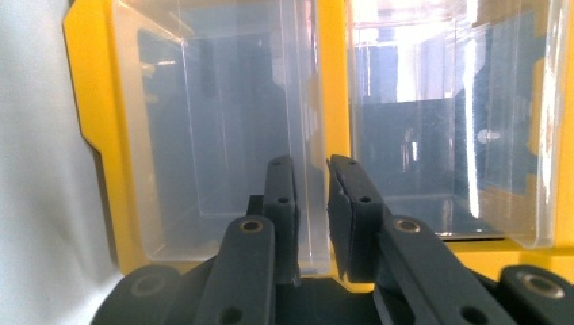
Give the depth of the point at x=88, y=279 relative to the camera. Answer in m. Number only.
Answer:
0.129
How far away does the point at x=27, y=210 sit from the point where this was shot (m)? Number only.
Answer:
0.104
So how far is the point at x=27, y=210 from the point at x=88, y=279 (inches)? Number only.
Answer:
1.7
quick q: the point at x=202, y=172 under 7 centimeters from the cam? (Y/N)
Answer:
N.
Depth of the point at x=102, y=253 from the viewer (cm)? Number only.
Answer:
13.7
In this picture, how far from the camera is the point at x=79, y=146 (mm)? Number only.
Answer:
127
